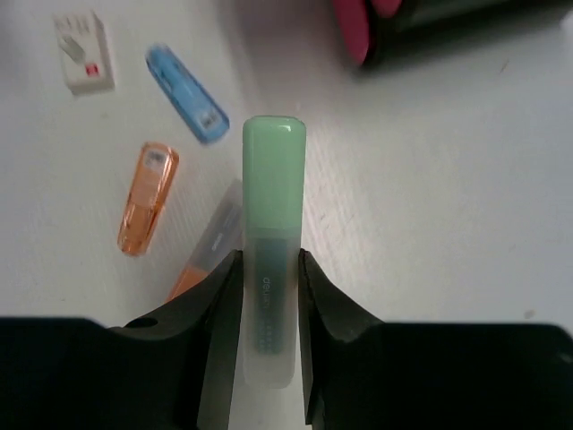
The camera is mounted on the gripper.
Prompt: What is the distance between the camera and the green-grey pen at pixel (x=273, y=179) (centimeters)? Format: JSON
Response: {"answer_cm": 13.1}

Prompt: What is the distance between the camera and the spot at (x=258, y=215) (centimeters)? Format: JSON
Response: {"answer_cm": 13.5}

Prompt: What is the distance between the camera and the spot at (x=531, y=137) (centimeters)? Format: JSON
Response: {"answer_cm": 29.3}

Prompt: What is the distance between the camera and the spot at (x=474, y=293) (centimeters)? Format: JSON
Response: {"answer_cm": 28.3}

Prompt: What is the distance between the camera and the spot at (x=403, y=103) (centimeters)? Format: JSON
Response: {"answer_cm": 28.8}

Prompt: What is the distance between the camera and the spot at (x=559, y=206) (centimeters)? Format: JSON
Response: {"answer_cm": 29.1}

